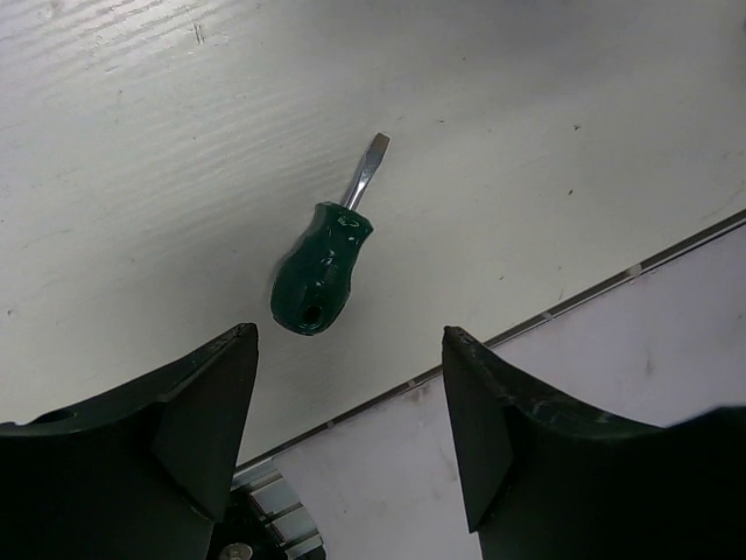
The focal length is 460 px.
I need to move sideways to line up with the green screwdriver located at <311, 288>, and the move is 1.8 centimetres left.
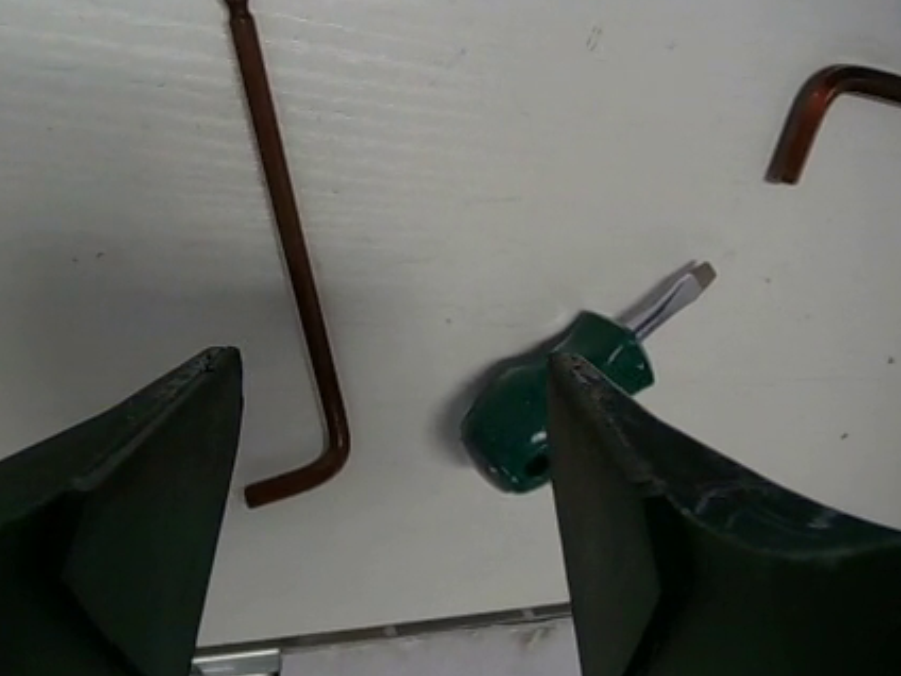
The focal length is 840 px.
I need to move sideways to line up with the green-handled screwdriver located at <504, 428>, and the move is 2.9 centimetres right.
